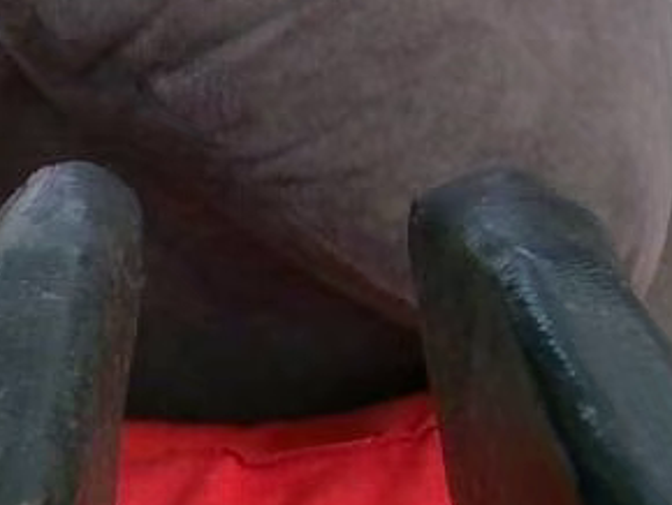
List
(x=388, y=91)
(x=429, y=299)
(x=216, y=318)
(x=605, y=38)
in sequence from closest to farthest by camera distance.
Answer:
(x=429, y=299), (x=388, y=91), (x=605, y=38), (x=216, y=318)

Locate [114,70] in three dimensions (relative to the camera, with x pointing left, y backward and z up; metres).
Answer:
(0.062, -0.257, 0.051)

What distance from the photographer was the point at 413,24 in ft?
0.843

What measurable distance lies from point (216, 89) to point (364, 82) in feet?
0.134

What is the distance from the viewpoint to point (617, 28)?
0.308 metres

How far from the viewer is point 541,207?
8.8 centimetres

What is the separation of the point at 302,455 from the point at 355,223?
0.259 feet

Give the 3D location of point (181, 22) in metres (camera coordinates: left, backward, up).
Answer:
(0.042, -0.247, 0.062)

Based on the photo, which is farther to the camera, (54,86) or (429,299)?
(54,86)

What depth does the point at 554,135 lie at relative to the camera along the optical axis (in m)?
0.281

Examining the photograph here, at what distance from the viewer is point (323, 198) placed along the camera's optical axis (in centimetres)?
27.1

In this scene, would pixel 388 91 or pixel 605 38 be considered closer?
pixel 388 91

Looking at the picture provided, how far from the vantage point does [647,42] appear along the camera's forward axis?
327 mm

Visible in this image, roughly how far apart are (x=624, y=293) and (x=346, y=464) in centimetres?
22.9

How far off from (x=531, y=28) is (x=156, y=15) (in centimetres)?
10.9

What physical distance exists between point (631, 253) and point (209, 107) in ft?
0.466

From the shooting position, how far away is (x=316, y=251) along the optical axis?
0.287 meters

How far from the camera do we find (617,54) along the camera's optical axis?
30.5cm

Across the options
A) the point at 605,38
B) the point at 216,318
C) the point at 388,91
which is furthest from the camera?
the point at 216,318

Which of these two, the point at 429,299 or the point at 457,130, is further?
the point at 457,130

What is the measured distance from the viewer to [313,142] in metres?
0.262

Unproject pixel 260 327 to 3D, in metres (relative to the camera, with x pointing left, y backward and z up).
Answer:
(0.029, -0.354, -0.027)

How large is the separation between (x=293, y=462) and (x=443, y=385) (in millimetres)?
215
